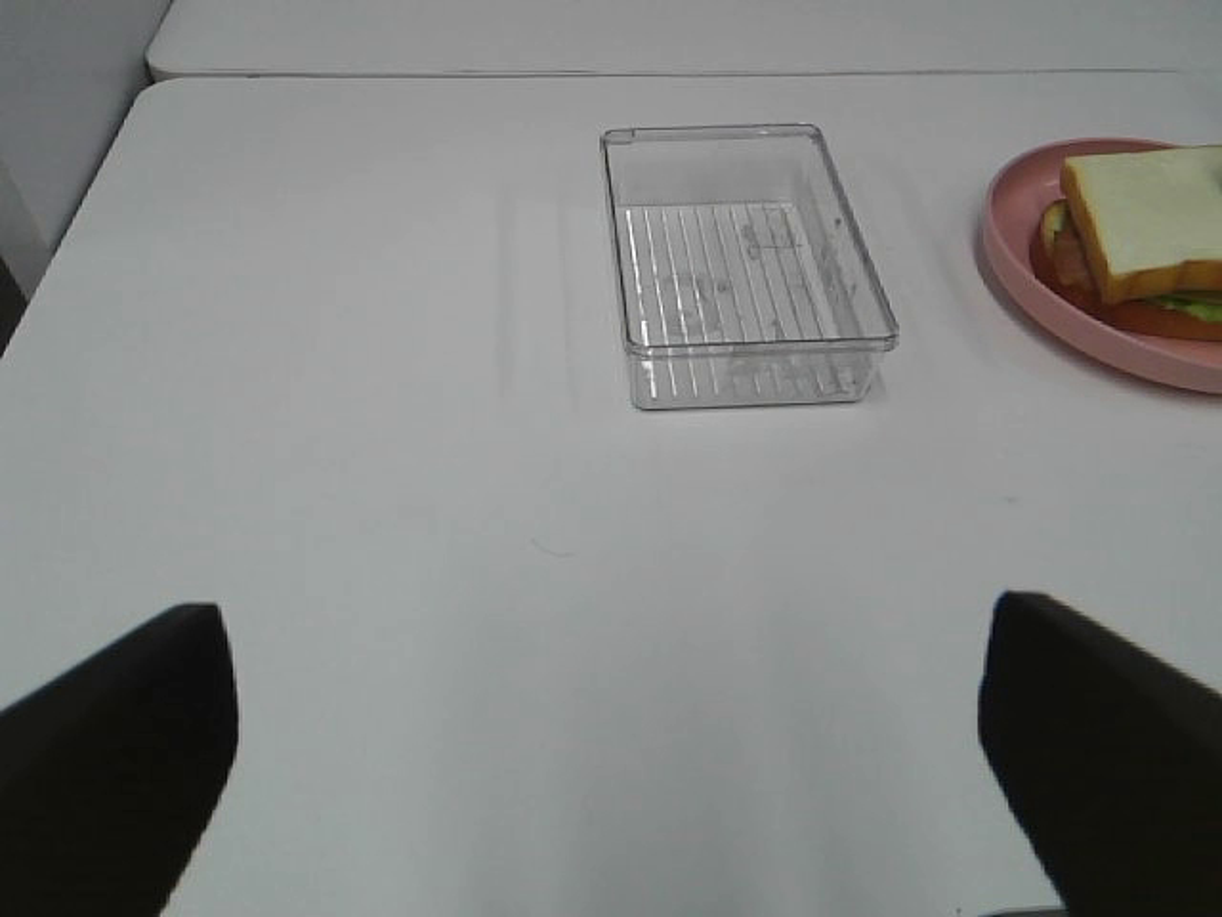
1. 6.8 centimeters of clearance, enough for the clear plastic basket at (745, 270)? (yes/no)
no
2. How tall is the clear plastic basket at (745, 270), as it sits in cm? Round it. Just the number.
5
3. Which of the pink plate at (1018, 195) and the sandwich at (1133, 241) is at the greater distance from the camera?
pink plate
